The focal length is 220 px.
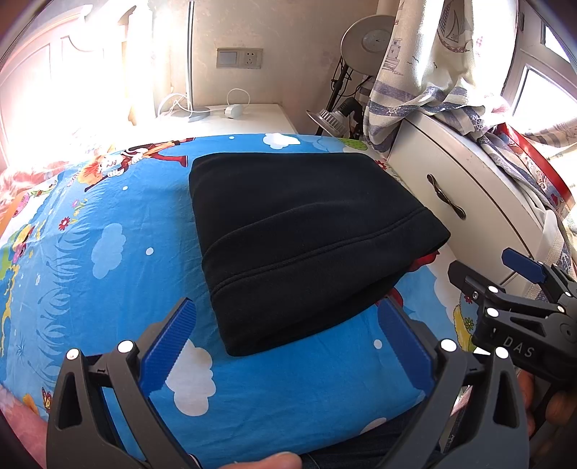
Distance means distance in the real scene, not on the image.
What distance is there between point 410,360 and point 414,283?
26.0cm

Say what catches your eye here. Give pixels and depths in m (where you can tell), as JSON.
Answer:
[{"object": "lamp", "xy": [371, 43]}, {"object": "black fleece pants", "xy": [299, 238], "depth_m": 0.224}, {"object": "blue cartoon-print sheet", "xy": [108, 253], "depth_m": 0.250}, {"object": "white nightstand", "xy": [234, 123], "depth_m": 0.627}]

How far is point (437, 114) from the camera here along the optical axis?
0.362 meters

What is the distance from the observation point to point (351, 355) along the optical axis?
0.219m

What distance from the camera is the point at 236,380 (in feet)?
0.613

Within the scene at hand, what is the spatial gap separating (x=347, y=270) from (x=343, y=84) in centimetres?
79.6

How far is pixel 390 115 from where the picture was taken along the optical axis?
41.4 cm

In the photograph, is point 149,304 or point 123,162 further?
point 123,162

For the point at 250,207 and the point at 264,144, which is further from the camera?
the point at 264,144

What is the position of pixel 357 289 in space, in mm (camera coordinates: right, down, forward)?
(65, 48, 200)

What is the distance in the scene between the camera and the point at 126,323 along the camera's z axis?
0.647 ft

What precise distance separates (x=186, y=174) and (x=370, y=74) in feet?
2.351

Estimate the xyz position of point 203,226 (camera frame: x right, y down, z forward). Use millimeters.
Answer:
(-98, -14, 245)

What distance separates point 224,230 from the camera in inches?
9.02

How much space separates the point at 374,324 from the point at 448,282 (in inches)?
6.98

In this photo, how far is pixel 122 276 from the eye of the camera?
234mm

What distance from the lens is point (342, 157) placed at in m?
0.348

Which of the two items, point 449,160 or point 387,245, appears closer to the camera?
point 387,245
